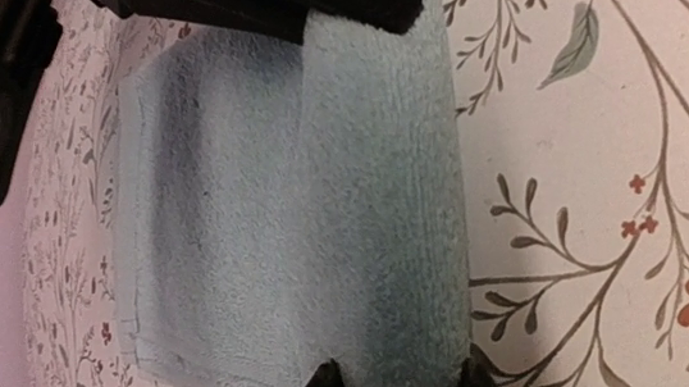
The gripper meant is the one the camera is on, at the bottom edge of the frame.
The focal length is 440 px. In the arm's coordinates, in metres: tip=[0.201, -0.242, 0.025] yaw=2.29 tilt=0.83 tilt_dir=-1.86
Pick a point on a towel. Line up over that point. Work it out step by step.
Towel: at (255, 137)
Where the gripper would land: (402, 381)
Offset right in the image ~ -0.072 m
Offset up in the image ~ 0.074 m
Image right, in the arm's axes = (cos(yaw), sin(yaw)) = (cos(2.29), sin(2.29)) = (-0.659, 0.752)
Image up, in the arm's axes = (-sin(yaw), cos(yaw)) = (-0.752, -0.659)
Move = offset right * image right + offset up * image up = -0.072 * (-0.659, 0.752) + 0.074 * (-0.752, -0.659) = (-0.008, -0.103) m
Goal = tip + move = (0.201, -0.242) + (-0.008, -0.103) = (0.193, -0.345) m
Length of the move = sqrt((-0.008)**2 + (-0.103)**2) = 0.103 m
Lined up before the move (within 0.02 m)? 0.103 >= 0.02, so no
